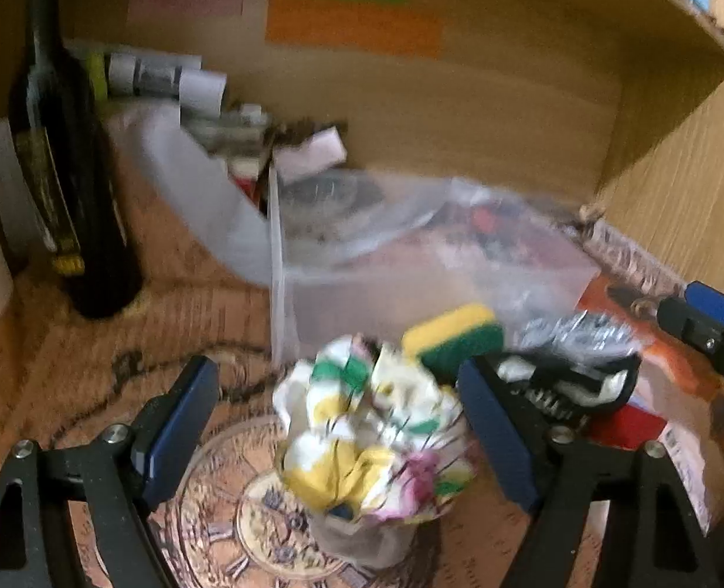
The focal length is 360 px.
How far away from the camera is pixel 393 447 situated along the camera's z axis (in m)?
0.126

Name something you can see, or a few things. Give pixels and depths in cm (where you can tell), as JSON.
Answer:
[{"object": "clear plastic box", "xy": [398, 262]}, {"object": "dark wine bottle", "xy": [64, 162], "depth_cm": 17.1}, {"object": "crumpled floral cloth", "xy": [369, 432], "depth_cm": 13.3}, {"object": "yellow-green sponge", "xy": [454, 335], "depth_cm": 21.5}, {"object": "red cloth", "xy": [626, 423], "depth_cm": 18.7}]

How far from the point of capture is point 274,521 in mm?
146

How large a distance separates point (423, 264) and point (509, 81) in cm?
27.9

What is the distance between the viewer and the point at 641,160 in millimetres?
384

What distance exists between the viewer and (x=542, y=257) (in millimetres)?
321

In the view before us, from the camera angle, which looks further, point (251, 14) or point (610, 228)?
point (610, 228)

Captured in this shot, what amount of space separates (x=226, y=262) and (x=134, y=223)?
0.294 feet

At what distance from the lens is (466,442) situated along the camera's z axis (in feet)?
0.432

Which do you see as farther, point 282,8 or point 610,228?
point 610,228

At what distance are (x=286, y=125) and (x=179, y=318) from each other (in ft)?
0.869

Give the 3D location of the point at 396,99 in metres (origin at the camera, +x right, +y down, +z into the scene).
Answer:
(0.044, -0.233, 0.390)

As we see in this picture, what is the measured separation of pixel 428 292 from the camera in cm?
21.6

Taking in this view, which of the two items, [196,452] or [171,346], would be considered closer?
[196,452]

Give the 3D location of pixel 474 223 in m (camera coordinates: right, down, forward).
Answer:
(0.138, -0.083, 0.417)

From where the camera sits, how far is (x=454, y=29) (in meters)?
0.337

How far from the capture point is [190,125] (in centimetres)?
26.5

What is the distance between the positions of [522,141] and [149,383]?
51.4 centimetres
